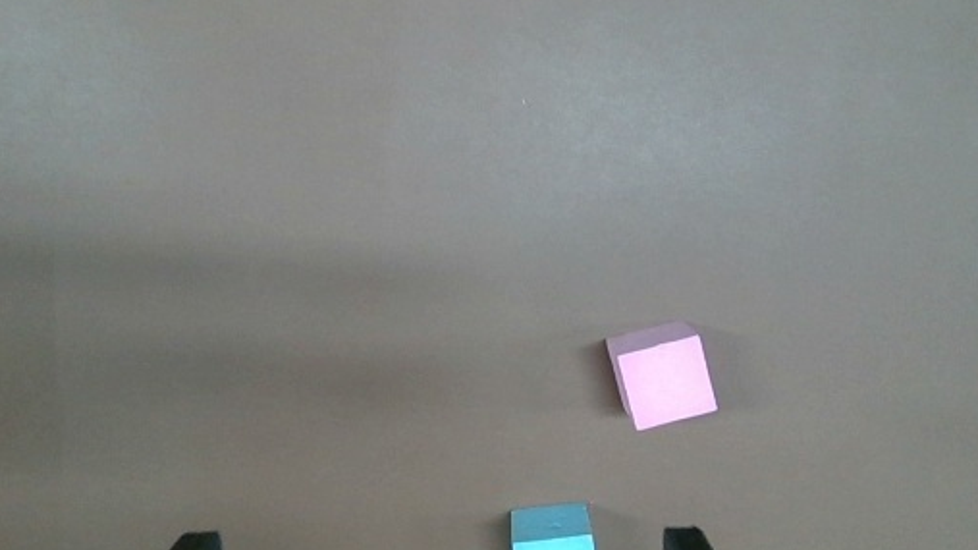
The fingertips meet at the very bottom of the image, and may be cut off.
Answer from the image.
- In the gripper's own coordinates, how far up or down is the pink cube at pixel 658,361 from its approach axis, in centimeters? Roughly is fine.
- 5 cm down
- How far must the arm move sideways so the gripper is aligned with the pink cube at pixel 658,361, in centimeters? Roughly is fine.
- 13 cm right
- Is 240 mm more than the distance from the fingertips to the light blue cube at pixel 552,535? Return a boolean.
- False
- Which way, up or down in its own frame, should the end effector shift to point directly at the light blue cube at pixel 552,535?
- Down
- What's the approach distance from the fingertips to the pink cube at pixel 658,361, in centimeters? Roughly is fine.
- Approx. 38 cm
